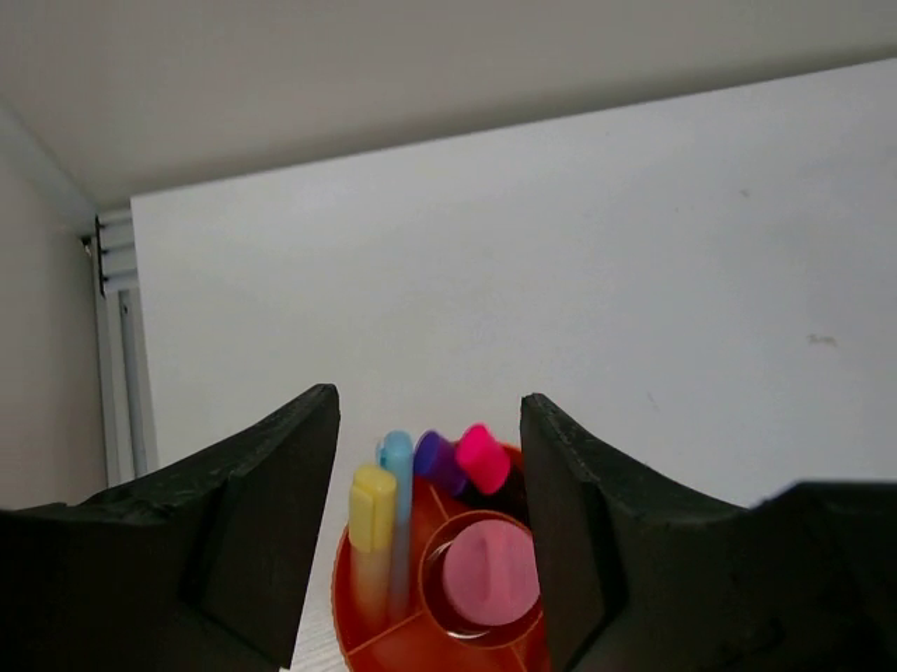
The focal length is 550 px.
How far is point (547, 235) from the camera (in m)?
0.506
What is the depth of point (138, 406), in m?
0.421
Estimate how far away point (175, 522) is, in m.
0.065
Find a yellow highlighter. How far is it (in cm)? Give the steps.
Location: (372, 497)
Endpoints: (365, 623), (375, 466)
Apparent size = √((375 − 365)² + (623 − 466)²) = 157 px
Actual size ≈ 8.1 cm
Depth = focal length × actual size ÷ apparent size = 550 × 8.1 ÷ 157 = 28.4 cm
